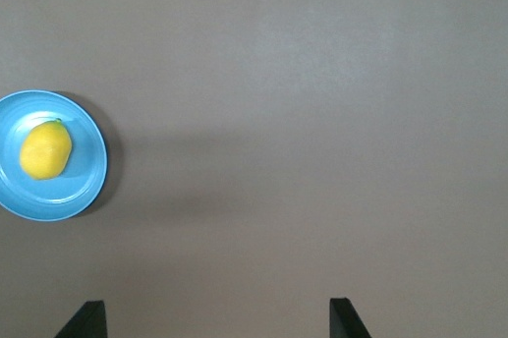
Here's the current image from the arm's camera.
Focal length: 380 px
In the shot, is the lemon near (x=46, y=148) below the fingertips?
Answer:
No.
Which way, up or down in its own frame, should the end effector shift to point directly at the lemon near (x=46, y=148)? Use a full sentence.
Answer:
In the end effector's frame, pointing straight at the lemon near (x=46, y=148) requires the gripper to move up.
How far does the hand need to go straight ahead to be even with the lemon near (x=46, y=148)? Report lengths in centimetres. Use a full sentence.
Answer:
In the gripper's forward direction, the gap from the tips to the lemon near (x=46, y=148) measures 36.6 cm.
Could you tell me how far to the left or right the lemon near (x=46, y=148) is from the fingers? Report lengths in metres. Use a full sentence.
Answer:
The horizontal offset in the image from the tool tip to the lemon near (x=46, y=148) is 0.257 m to the left.
